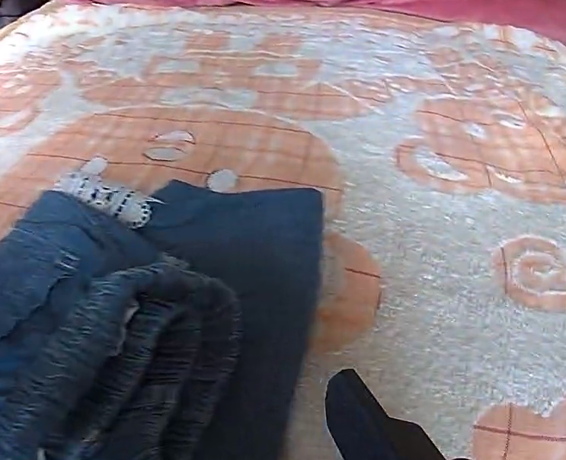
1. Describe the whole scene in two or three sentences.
A blue denim garment with a gathered, elastic-looking part and a bit of white lacy trim lies on a fuzzy blanket. The blanket is whitish with orange plaid shapes, and something pink shows along the far edge. A dark pointed shape, probably a gripper finger, pokes in from the bottom.
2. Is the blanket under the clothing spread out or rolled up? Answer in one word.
Spread
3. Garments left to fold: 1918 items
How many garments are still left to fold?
There are 1918 items left to fold.
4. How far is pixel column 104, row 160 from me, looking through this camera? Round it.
38 centimeters
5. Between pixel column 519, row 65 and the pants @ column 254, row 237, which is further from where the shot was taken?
Pixel column 519, row 65
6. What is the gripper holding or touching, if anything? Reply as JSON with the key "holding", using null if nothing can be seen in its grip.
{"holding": null}
